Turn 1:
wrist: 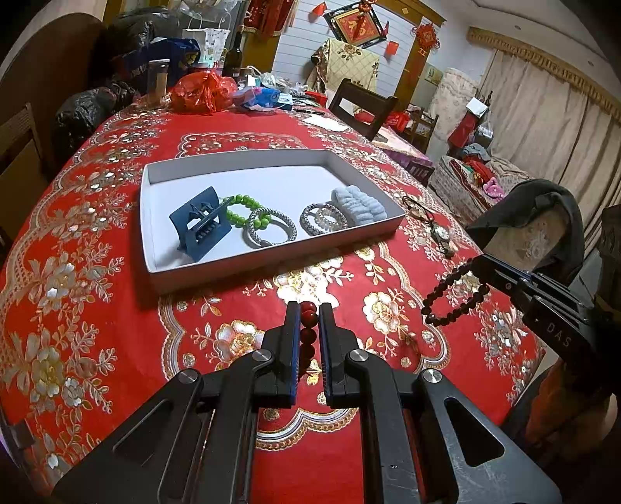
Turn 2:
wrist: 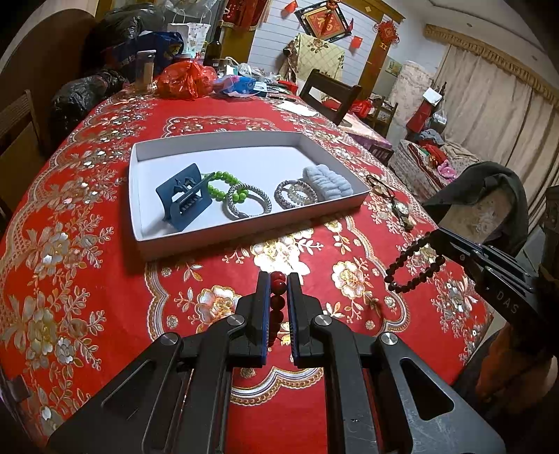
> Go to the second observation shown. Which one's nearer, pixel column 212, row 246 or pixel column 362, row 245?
pixel column 212, row 246
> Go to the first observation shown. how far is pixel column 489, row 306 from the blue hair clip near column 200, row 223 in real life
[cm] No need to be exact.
about 42 centimetres
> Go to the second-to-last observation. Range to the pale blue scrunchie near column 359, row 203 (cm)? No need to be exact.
about 32 centimetres
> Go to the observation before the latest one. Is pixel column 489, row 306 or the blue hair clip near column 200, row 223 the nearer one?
the blue hair clip near column 200, row 223
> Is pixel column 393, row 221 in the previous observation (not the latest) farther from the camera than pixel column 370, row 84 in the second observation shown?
nope
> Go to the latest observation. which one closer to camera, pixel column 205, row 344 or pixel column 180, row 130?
pixel column 205, row 344
